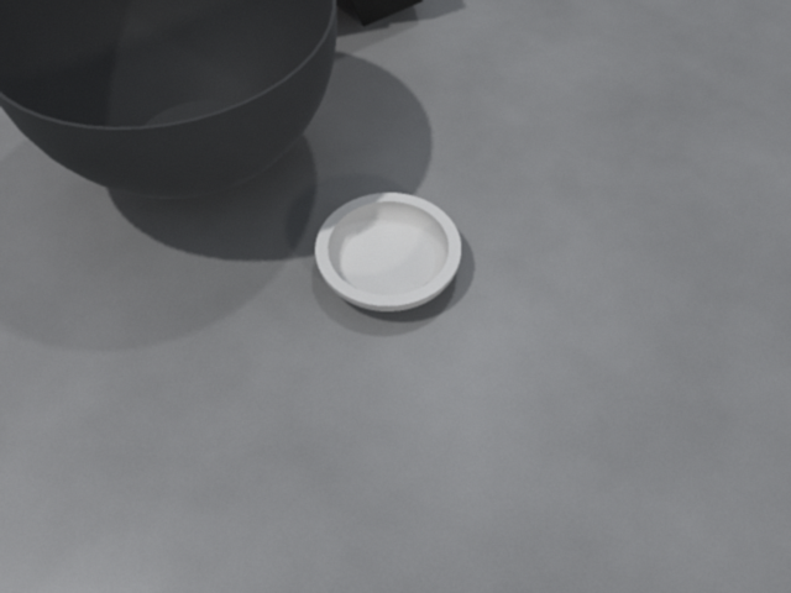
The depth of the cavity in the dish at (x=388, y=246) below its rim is 8 mm.
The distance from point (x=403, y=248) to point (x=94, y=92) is 150 mm.
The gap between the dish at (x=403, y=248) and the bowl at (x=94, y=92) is 29 mm.
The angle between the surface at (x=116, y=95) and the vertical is 43 deg.
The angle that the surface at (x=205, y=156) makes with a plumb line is 9 deg.
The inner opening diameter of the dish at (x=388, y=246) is 45 mm.
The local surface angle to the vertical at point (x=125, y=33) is 33 deg.
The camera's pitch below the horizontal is 55 deg.
